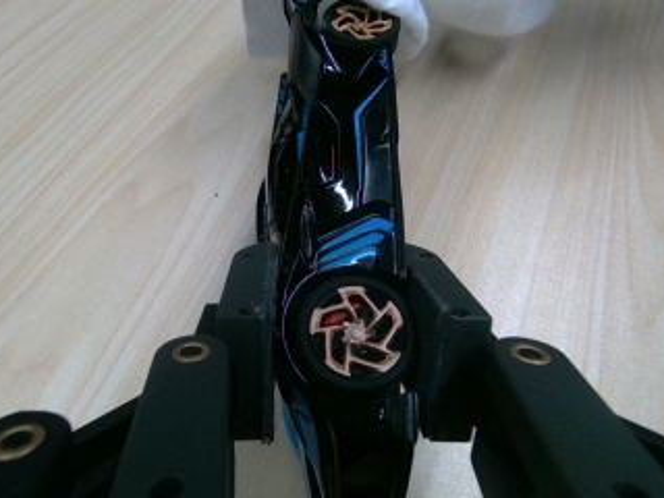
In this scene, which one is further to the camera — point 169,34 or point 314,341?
point 169,34

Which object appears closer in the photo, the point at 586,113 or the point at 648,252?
the point at 648,252

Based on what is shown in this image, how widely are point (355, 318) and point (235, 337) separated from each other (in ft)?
0.063

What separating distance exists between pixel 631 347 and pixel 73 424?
173 mm

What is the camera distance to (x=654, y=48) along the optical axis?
22.1cm

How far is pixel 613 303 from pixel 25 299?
199 mm

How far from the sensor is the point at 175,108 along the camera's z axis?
194mm

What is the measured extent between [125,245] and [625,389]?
0.170 metres

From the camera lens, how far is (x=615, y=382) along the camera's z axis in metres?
0.143

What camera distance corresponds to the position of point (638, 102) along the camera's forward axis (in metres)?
0.203

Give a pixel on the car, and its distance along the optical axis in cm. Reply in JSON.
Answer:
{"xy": [341, 208], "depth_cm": 8.6}

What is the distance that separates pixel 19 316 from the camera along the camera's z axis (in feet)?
0.473

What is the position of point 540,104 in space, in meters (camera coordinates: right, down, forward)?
(0.089, -0.062, 0.201)

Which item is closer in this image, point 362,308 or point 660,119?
point 362,308

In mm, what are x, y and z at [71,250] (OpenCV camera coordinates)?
(-96, 0, 157)

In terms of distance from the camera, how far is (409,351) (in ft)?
0.236

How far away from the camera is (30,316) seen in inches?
5.68

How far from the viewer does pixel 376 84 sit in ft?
0.305
